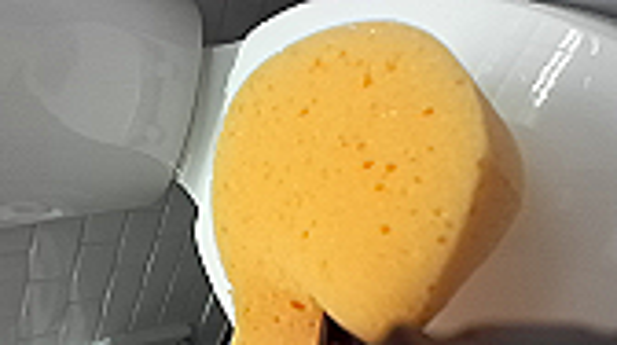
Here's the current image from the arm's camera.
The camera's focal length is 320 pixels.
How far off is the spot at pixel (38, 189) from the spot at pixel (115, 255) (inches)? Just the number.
14.2
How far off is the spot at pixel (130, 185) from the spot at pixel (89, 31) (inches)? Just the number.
8.0
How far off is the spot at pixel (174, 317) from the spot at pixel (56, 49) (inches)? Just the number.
32.1
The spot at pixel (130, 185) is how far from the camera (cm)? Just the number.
45.9
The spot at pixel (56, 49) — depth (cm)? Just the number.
35.0
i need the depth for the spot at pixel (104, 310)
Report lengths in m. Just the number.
0.766
